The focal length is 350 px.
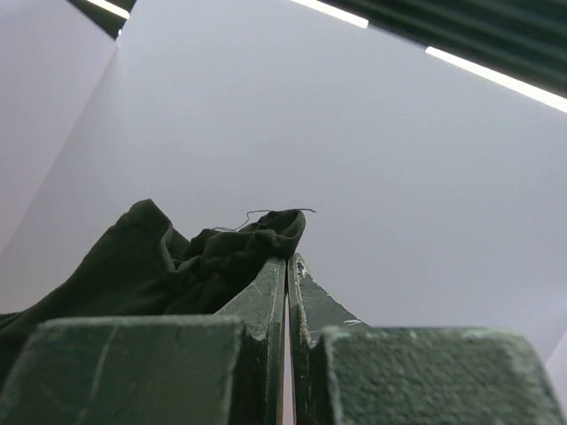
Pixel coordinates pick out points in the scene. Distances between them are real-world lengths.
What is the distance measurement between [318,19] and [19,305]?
1065 millimetres

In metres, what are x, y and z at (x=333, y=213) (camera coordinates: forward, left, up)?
(0.795, -0.098, 0.010)

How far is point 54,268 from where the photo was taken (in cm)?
90.2

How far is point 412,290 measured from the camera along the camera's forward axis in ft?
2.464

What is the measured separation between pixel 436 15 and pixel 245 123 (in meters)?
0.487

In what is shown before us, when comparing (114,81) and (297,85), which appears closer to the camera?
(297,85)

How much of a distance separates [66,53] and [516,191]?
107.6cm

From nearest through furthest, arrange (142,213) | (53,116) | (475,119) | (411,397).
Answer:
(411,397), (142,213), (475,119), (53,116)

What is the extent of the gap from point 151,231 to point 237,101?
726mm

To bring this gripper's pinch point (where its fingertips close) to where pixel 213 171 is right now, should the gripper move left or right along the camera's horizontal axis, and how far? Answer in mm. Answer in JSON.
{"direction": "left", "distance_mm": 188}

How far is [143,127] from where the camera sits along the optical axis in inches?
35.10

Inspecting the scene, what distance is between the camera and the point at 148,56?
910 mm

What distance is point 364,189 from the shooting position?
78.9cm

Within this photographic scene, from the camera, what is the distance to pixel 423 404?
0.029 m

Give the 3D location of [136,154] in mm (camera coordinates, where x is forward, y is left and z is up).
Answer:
(888, 394, 163)

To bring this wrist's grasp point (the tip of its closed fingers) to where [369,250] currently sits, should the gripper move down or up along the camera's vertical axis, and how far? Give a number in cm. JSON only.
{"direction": "down", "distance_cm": 5.3}

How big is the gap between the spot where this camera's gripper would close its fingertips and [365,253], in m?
0.651

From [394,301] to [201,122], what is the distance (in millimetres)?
623

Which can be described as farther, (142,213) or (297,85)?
(297,85)

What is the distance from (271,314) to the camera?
3.22 inches

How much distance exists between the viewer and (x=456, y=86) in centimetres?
77.9

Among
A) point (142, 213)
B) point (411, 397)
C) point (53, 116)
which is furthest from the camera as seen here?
point (53, 116)

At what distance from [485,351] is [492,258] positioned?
813mm

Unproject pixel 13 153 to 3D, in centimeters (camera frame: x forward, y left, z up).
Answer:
(82.7, 66.6, 15.5)

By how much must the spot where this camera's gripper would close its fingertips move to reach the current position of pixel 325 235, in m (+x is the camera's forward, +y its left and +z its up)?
(0.644, -0.081, -0.023)

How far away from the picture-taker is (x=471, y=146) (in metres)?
0.761

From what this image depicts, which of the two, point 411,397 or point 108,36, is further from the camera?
point 108,36
